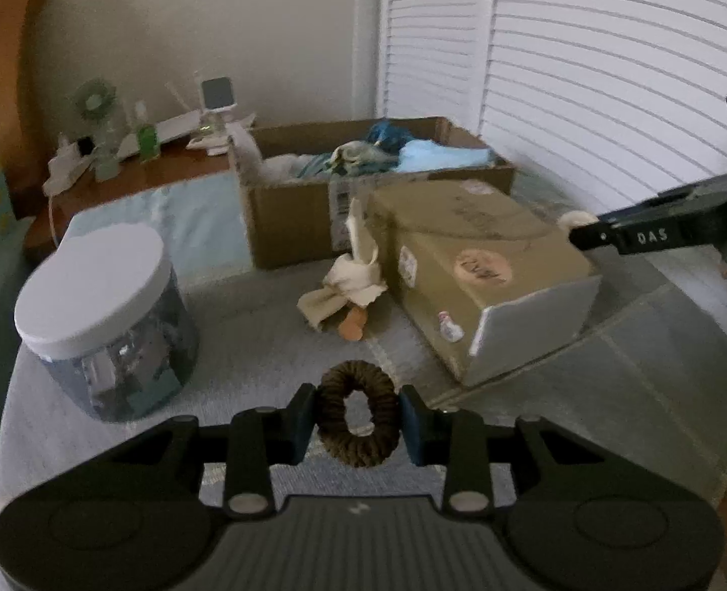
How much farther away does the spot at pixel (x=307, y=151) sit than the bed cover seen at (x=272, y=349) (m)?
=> Looks like 0.131 m.
